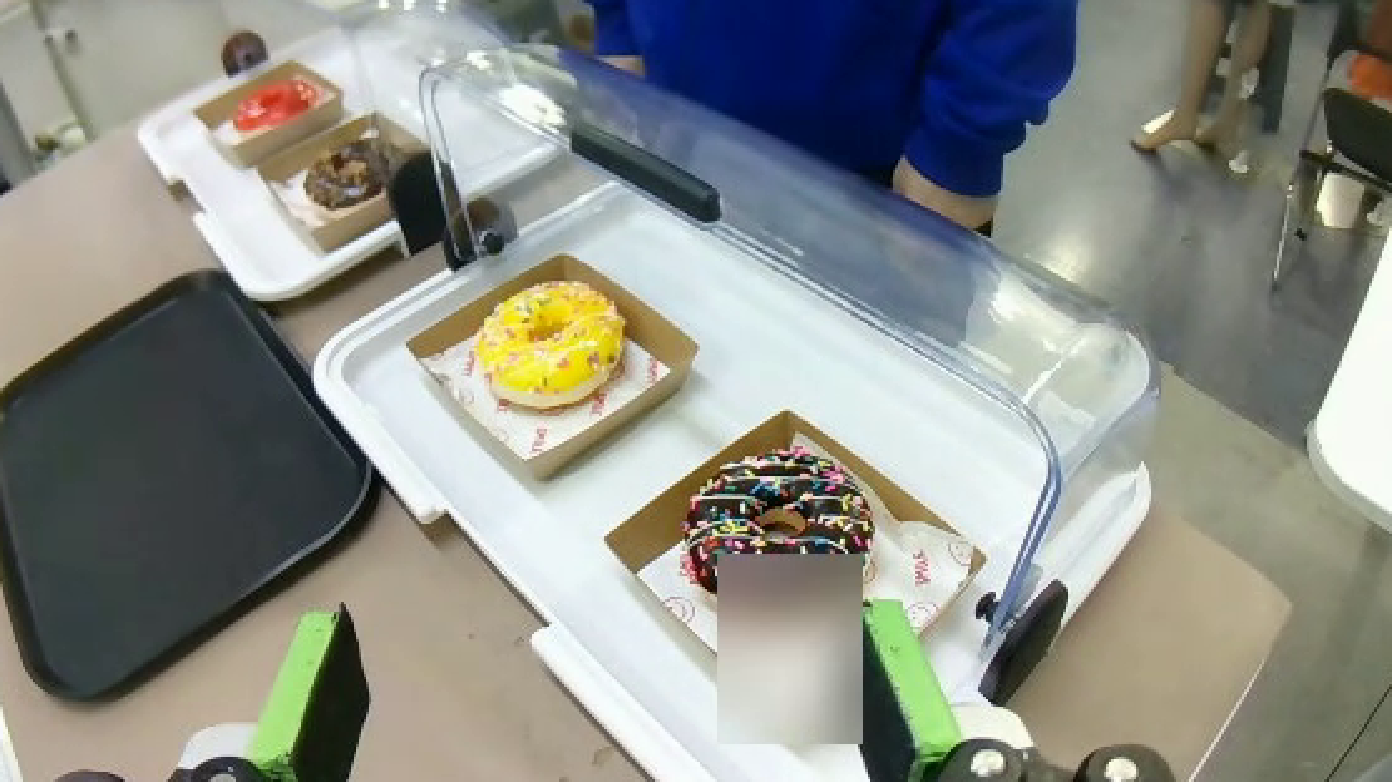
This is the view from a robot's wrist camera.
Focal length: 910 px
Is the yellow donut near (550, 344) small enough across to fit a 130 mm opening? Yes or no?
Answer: Yes.
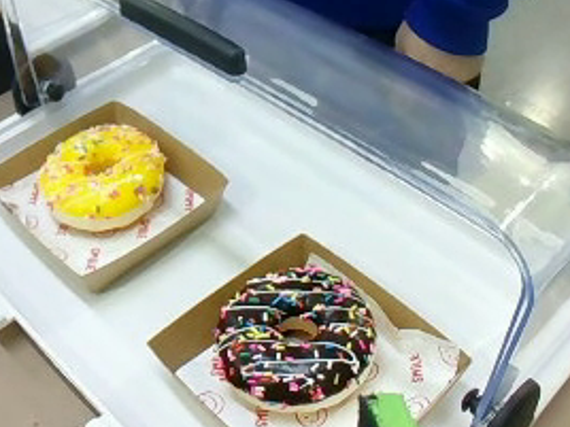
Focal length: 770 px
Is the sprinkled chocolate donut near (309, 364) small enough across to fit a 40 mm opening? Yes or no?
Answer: No.
